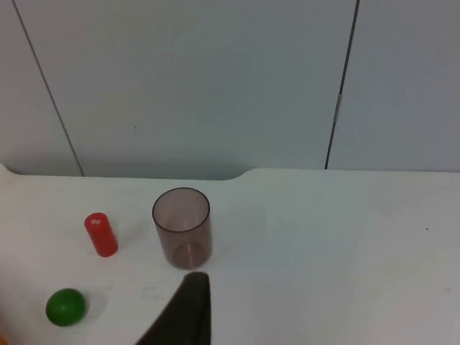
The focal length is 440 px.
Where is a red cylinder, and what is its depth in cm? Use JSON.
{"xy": [98, 228], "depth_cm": 56.1}
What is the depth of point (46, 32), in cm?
55.3
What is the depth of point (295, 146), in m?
0.674
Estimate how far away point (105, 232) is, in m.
0.571
